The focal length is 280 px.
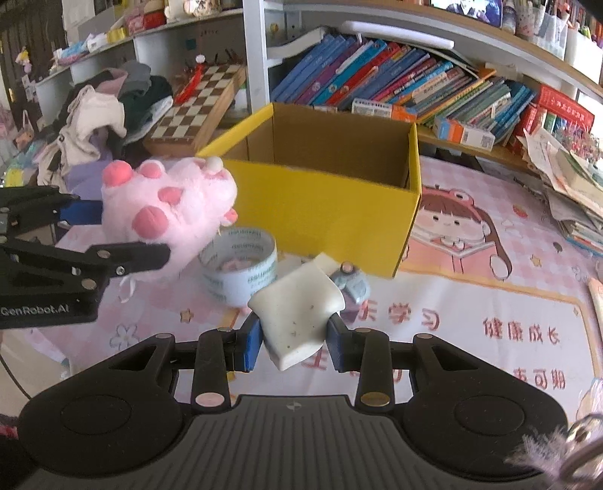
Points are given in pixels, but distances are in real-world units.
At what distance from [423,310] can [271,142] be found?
360 millimetres

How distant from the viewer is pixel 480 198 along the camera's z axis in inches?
16.96

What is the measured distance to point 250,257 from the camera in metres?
0.330

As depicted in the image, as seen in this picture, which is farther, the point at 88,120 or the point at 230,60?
the point at 230,60

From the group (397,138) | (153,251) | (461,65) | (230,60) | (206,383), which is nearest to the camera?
(206,383)

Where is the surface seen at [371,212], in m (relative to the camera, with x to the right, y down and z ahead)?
(0.075, -0.036, 0.257)

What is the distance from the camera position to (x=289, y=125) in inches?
17.19

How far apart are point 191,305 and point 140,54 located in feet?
2.579

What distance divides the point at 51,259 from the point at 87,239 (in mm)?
352

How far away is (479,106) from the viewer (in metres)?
0.475

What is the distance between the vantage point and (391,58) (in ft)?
1.594

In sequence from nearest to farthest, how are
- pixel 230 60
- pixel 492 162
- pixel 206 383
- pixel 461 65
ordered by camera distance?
pixel 206 383
pixel 461 65
pixel 492 162
pixel 230 60

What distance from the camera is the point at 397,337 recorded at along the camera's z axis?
25.9 centimetres

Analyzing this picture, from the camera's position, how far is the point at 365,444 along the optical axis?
40mm

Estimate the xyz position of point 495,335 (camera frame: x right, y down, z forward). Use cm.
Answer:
(23.0, 9.5, 24.7)

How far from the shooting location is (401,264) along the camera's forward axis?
1.070 ft

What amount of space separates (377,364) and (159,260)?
0.433 ft

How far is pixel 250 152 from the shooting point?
39.8cm

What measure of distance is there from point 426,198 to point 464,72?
354 millimetres

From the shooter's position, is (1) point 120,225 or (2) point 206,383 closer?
(2) point 206,383

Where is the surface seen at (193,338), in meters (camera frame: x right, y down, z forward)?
(-0.100, 0.088, 0.263)

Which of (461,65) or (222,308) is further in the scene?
(461,65)

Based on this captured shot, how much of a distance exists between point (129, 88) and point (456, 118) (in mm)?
776
